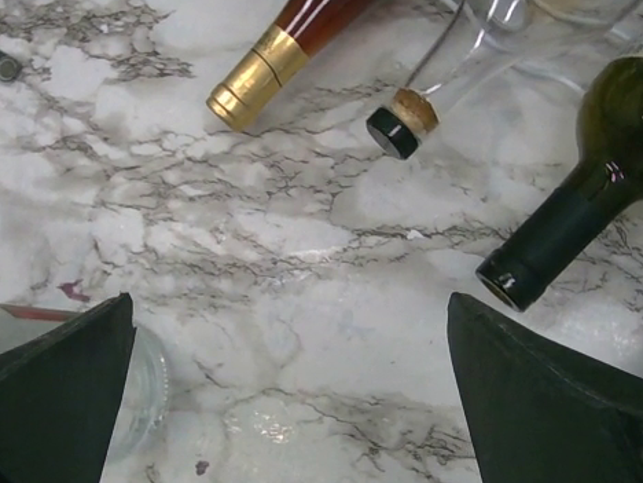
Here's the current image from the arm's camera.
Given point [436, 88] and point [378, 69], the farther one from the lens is point [378, 69].
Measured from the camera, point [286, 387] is 0.319 m away.
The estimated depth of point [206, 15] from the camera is 0.382 m.
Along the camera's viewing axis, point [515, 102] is 0.319 m out.
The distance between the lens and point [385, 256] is 0.320 m.
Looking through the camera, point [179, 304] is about 0.344 m away.
